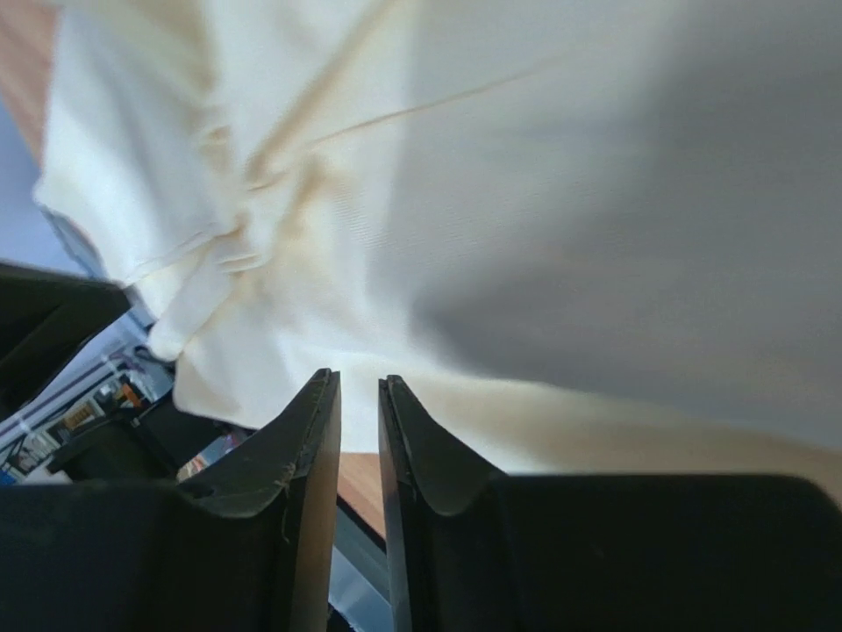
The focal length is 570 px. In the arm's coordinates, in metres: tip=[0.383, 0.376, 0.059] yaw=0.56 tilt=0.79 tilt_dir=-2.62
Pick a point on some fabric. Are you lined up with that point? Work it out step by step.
Fabric: at (558, 207)
Spot straight below the gripper: (447, 304)
Error right in the picture ~ 0.024 m
Error up in the picture ~ 0.049 m
Picture right, in the arm's axes = (cos(yaw), sin(yaw)) = (cos(0.56), sin(0.56)) = (0.847, 0.531)
Picture up, in the arm's axes = (-sin(yaw), cos(yaw)) = (-0.531, 0.847)
Move = error right * picture right + error up * picture up = 0.024 * (0.847, 0.531) + 0.049 * (-0.531, 0.847) = (-0.006, 0.054) m
Goal = tip + move = (0.383, 0.376) + (-0.006, 0.054) = (0.377, 0.430) m
Length of the move = sqrt((-0.006)**2 + 0.054**2) = 0.054 m
Lined up (within 0.02 m)? 0.054 >= 0.02, so no
